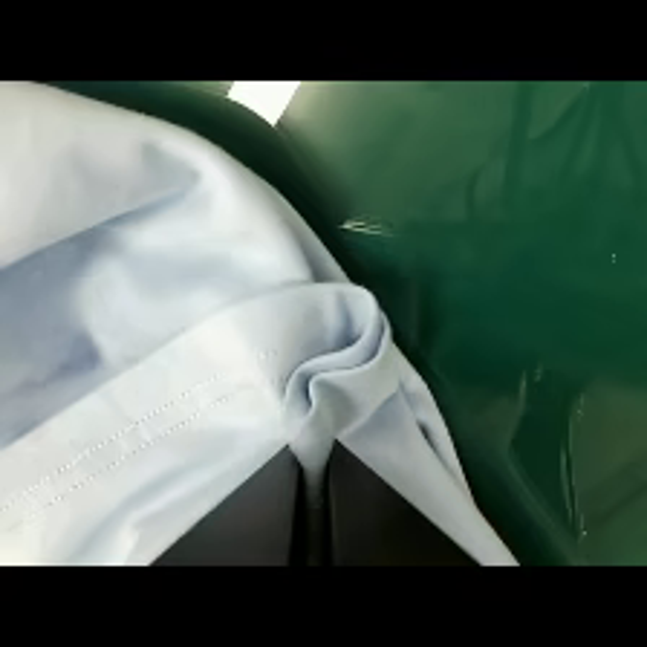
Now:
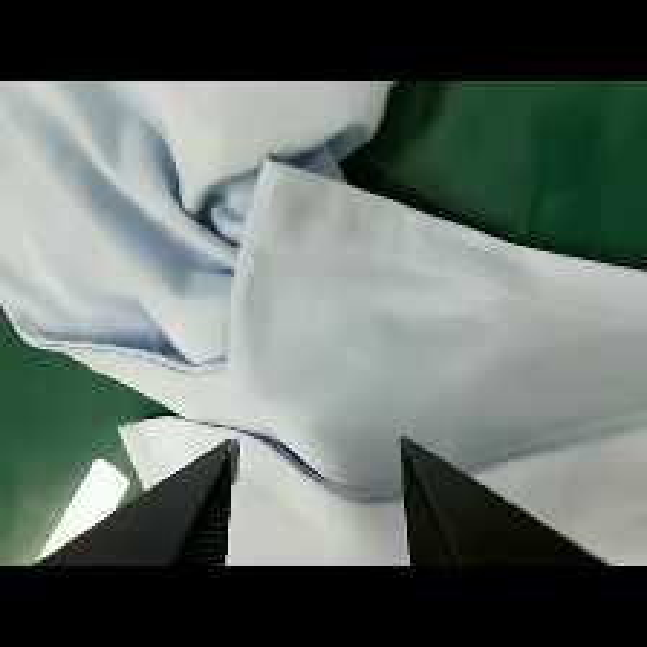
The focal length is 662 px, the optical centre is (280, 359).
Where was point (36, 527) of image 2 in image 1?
out of view
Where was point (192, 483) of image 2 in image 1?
on the gripper
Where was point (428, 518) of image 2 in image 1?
on the gripper
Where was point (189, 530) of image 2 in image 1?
on the gripper
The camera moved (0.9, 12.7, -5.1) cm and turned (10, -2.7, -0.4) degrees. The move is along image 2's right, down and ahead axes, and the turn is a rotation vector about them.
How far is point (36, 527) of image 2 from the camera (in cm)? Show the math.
Same point in image 1: out of view, so can't triangulate
Estimated depth ~ 37.4 cm
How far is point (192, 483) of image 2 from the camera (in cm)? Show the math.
Same point in image 1: it moves with the camera, so can't triangulate
Estimated depth ~ 13.6 cm
